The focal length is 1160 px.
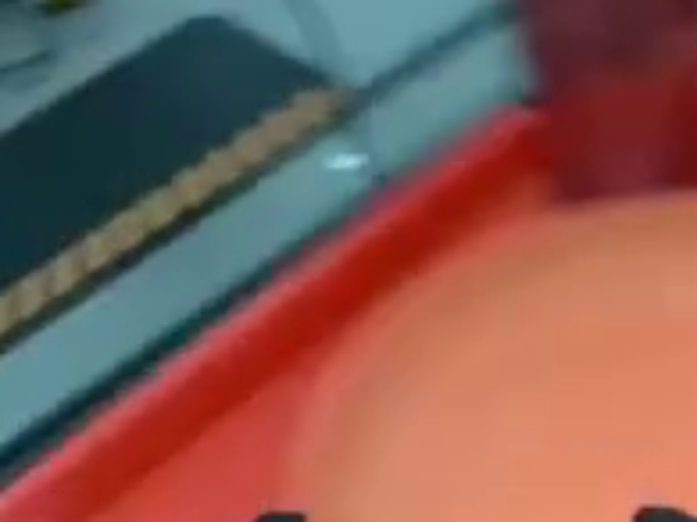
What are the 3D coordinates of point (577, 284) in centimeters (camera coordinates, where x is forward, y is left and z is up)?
(42.0, -8.3, -0.9)

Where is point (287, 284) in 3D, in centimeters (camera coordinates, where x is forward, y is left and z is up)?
(46.9, 2.4, -1.0)

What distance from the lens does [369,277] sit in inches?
18.66

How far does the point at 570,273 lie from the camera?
42.1 cm

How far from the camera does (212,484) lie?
0.43 meters

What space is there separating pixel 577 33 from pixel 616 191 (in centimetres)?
7.4

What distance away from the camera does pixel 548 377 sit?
41.1 centimetres

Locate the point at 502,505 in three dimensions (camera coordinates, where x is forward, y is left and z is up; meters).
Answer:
(0.383, -0.052, -0.082)

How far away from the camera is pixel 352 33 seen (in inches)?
88.96

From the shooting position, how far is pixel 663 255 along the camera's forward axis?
0.42 meters

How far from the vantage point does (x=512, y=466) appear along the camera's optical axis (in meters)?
0.39

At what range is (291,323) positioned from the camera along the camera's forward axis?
46.2cm

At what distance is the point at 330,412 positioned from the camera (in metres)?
0.38

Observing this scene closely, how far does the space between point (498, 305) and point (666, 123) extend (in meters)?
0.09
